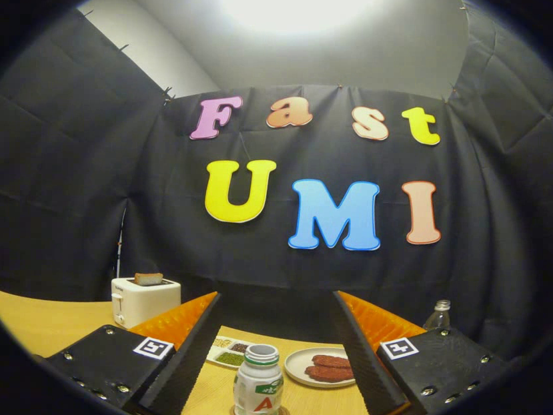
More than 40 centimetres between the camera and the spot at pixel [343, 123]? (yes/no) yes
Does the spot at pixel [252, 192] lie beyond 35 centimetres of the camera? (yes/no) yes
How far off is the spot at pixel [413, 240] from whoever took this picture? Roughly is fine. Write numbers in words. sixty-seven centimetres
